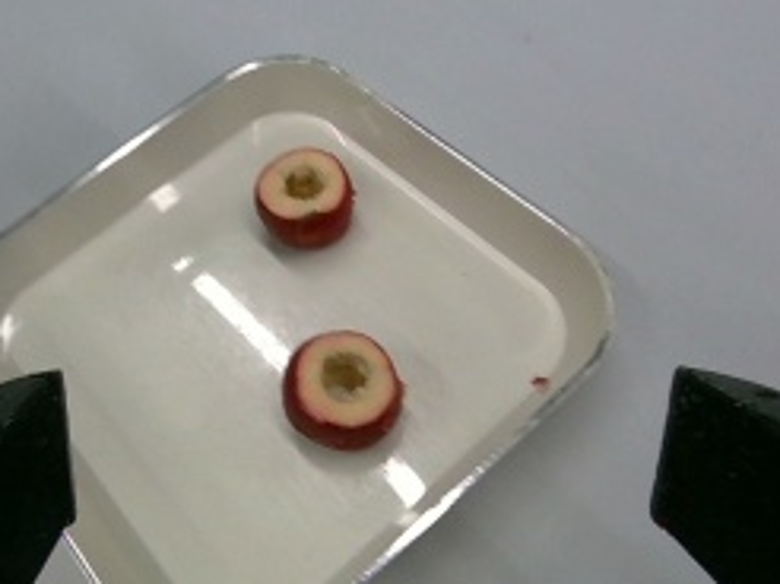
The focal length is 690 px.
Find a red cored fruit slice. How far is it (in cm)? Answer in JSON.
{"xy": [340, 376], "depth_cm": 17.6}
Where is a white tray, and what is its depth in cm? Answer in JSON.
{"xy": [134, 290], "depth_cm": 21.7}
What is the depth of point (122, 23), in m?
0.282
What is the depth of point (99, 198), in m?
0.224
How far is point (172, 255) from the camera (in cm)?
22.1
